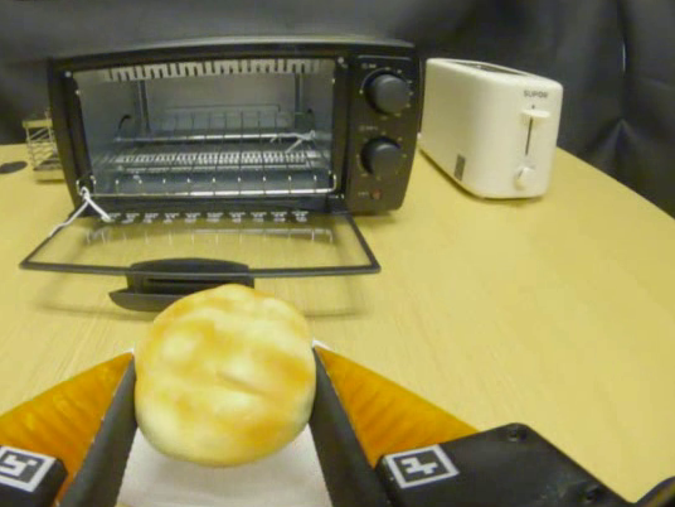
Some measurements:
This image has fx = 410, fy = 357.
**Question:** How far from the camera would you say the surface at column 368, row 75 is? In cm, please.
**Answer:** 31.9

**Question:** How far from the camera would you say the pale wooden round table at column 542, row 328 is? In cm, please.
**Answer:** 28.8

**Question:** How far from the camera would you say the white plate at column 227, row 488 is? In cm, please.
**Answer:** 15.8

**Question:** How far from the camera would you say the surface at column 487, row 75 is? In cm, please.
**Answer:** 39.7

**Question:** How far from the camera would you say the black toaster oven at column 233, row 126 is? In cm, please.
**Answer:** 53.0

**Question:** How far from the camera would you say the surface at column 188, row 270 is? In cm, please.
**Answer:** 25.0

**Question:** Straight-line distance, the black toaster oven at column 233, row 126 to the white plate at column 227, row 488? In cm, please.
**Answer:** 50.5

